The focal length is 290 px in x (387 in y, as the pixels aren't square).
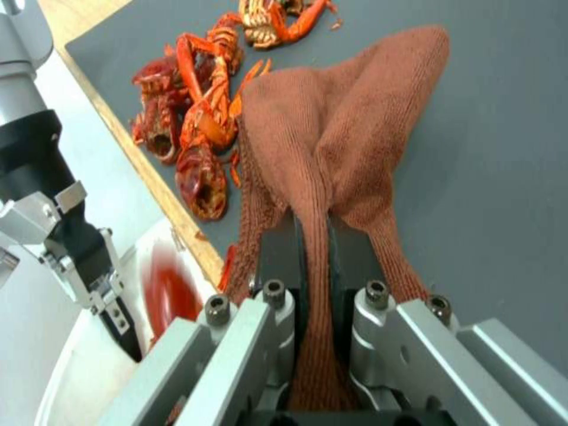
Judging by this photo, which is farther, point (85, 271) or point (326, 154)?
point (85, 271)

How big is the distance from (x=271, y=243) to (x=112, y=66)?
1.042 ft

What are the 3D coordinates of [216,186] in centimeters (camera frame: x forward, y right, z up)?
(17.6, -4.1, 1.2)

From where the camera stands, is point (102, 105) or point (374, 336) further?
point (102, 105)

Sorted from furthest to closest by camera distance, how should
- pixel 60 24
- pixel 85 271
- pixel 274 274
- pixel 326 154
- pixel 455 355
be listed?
pixel 60 24 → pixel 85 271 → pixel 326 154 → pixel 274 274 → pixel 455 355

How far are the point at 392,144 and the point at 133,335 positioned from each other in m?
0.290

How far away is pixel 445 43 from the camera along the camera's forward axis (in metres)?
0.145

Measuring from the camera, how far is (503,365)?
6.5cm

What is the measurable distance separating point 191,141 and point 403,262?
5.28 inches

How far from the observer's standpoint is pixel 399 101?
135mm

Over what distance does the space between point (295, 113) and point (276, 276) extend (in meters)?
0.078

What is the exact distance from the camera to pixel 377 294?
82mm

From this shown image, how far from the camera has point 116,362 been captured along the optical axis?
0.288 metres

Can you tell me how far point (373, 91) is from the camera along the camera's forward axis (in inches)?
5.53

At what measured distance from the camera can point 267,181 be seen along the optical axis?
0.139 meters

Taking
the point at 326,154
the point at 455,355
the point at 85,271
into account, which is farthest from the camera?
the point at 85,271

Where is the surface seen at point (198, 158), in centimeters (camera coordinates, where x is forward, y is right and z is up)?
(17.5, -5.2, 2.5)

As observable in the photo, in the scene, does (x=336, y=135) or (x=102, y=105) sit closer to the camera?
(x=336, y=135)

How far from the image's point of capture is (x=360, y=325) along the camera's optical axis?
0.271ft

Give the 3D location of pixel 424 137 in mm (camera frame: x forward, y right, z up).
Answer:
(191, 94, 38)

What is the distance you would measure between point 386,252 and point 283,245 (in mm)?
49

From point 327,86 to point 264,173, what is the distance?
0.196ft

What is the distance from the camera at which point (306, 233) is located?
11.1 cm
